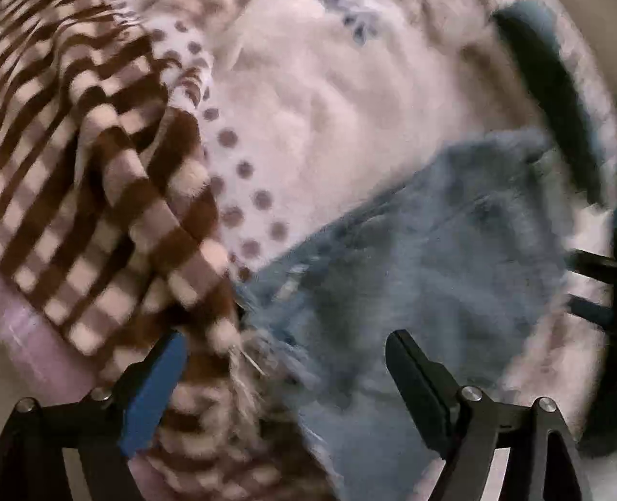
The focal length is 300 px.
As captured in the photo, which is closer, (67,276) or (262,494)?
(67,276)

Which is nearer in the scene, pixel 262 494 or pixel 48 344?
pixel 48 344

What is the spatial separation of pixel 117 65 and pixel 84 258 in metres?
0.148

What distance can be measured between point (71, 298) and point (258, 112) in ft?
0.610

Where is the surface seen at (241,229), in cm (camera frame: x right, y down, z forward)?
(-4.3, -1.3, 18.7)

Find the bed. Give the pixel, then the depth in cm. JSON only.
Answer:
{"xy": [331, 117], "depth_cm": 21.2}

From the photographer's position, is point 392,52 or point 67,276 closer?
point 67,276

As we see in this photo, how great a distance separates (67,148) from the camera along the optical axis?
0.147 meters

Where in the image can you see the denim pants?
(417, 271)

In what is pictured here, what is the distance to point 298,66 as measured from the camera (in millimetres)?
205

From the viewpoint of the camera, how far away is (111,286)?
15.6 cm

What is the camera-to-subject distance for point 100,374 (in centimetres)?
15.5

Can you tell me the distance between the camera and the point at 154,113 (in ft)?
0.549

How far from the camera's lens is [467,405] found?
0.067 meters

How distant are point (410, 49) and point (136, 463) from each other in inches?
17.88

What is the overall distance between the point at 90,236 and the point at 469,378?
27.8 cm

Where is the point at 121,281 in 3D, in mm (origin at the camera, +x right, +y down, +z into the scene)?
(-116, 19, 157)

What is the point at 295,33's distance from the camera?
20.2 cm

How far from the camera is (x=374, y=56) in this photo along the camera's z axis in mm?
224
